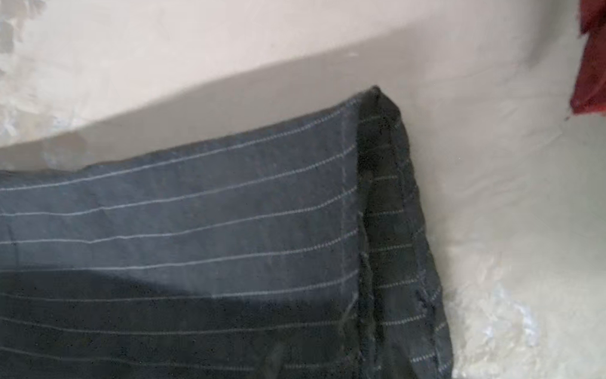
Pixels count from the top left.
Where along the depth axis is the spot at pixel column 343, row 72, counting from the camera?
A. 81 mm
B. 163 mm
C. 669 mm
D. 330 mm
B

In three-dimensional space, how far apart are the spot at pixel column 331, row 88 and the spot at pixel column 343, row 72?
8 mm

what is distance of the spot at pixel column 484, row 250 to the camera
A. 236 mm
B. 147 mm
B

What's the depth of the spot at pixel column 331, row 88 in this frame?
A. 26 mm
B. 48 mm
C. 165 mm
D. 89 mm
C

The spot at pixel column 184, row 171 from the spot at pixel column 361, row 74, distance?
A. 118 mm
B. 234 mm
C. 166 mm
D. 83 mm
D

